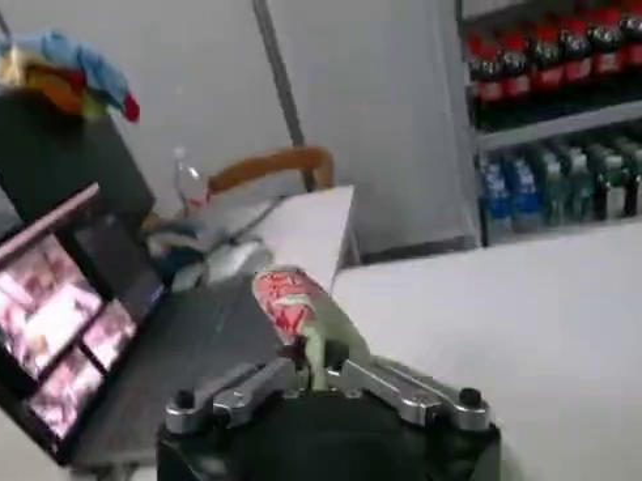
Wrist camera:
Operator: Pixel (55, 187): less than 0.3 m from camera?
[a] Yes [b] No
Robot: b
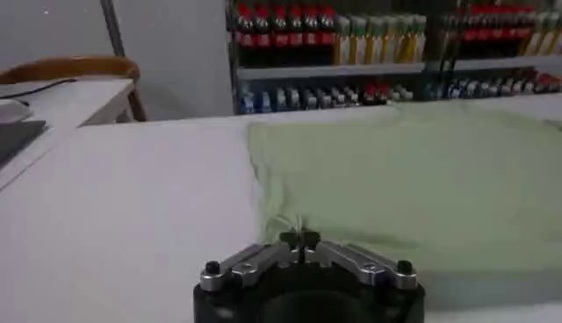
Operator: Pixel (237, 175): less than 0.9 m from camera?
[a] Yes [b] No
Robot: a
